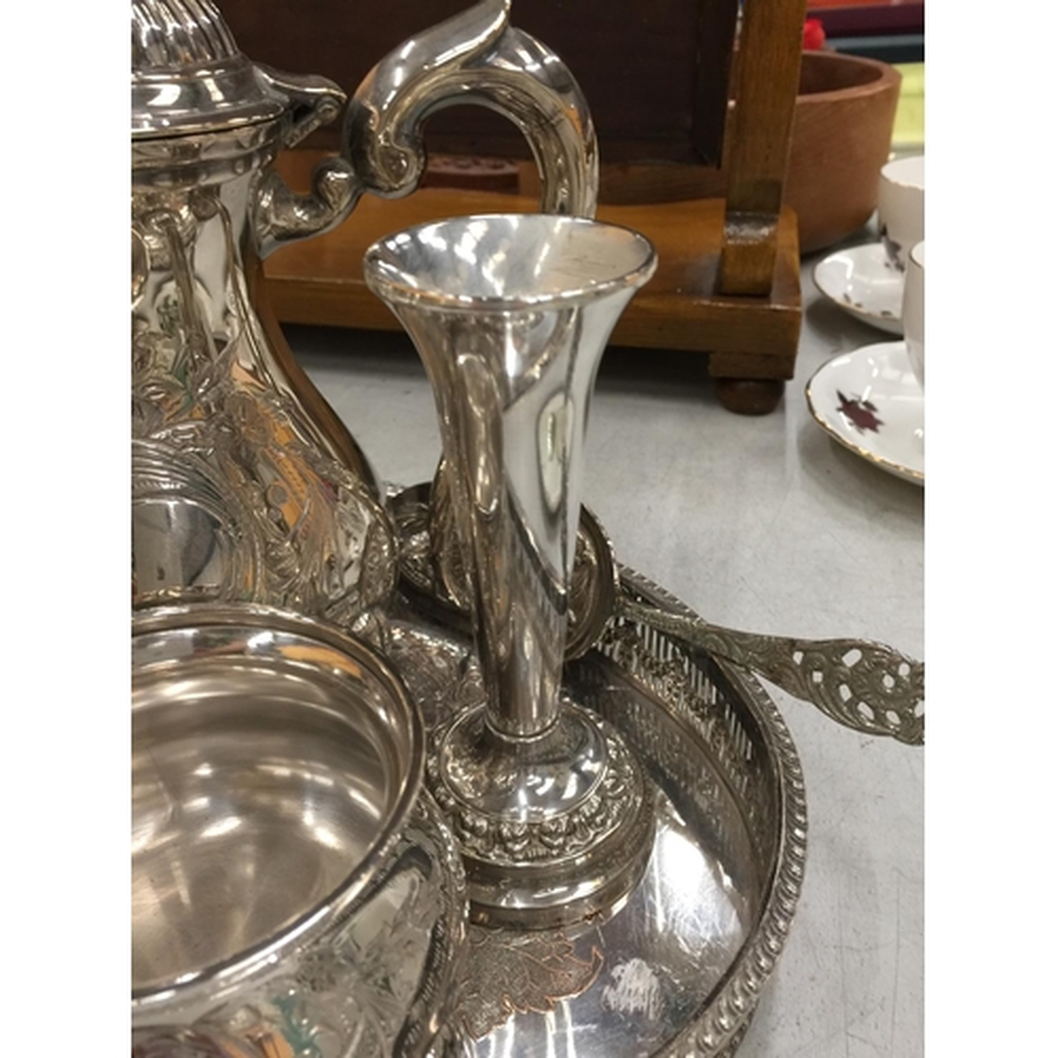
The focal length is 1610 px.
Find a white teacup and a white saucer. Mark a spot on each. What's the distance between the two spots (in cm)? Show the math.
White teacup: pixel (915, 312), depth ≈ 60.4 cm
White saucer: pixel (872, 407), depth ≈ 65.1 cm
Offset across the image ≈ 3.3 cm
Depth offset = 65.1 − 60.4 = 4.7 cm
Straight-line distance = √(offset across the image² + depth offset²) = √(3.3² + 4.7²) = 5.7 cm
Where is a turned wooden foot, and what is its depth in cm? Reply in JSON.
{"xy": [750, 394], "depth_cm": 68.0}
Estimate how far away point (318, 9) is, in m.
0.647
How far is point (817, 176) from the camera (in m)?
0.787
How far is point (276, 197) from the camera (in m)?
0.451
